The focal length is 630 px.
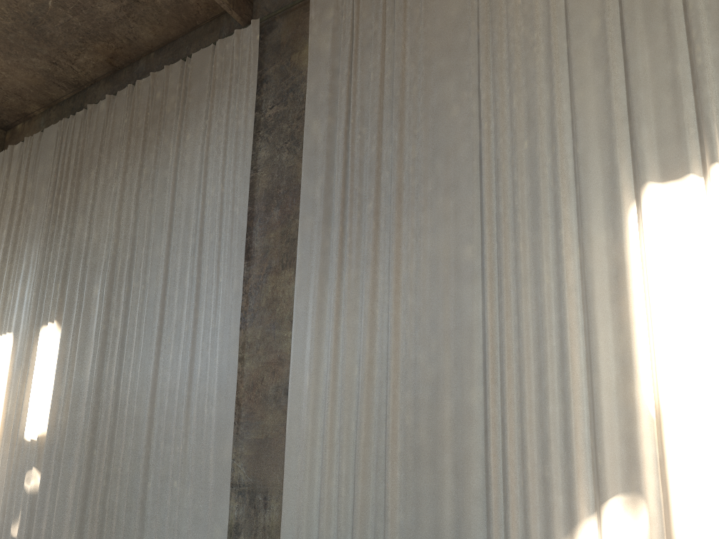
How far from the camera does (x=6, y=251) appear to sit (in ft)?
41.4

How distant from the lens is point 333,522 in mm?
6705

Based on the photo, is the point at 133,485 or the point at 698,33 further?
the point at 133,485

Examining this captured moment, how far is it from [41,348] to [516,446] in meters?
8.70

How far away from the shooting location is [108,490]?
8895mm

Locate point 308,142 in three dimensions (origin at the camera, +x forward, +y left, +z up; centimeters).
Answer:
(878, 69, 169)

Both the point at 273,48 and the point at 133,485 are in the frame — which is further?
the point at 273,48

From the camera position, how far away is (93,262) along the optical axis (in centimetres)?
1076

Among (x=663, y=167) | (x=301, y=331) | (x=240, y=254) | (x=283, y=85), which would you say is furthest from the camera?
(x=283, y=85)

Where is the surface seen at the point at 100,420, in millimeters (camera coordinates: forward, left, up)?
(9515, 4033, -2331)

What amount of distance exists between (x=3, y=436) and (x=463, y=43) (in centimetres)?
983

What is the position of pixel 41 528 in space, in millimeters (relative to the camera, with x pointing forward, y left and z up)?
(9423, 5017, -4062)

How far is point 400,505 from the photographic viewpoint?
6362mm

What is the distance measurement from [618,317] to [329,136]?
4.52m

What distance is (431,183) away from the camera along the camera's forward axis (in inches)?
293

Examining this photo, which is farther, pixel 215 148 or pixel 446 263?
pixel 215 148

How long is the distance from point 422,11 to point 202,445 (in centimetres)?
625

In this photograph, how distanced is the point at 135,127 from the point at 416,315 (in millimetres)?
6908

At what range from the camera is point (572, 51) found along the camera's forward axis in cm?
698

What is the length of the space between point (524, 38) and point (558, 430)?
440 cm

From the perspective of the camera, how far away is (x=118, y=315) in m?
9.99

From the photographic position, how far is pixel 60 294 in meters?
11.0

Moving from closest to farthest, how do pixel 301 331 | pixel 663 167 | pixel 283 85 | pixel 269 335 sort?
pixel 663 167
pixel 301 331
pixel 269 335
pixel 283 85
